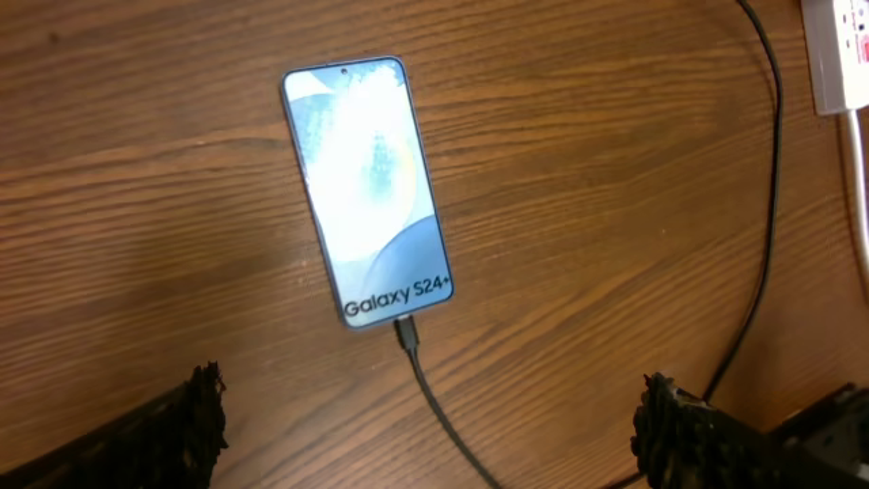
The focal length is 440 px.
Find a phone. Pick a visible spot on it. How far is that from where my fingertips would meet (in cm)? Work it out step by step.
Where the fingertips would meet: pixel (431, 401), depth ≈ 9.5 cm
Phone: pixel (348, 103), depth ≈ 26.3 cm
Ahead = object depth - fingertip depth = 26.3 - 9.5 = 16.8 cm
Right of the fingertips ≈ -5.1 cm
Down from the fingertips ≈ -11.8 cm
Distance = √(ahead² + right² + down²) = √(16.8² + (-5.1)² + (-11.8)²) = 21.2 cm
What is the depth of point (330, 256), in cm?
26.5
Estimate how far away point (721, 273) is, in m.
0.39
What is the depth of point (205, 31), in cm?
24.4
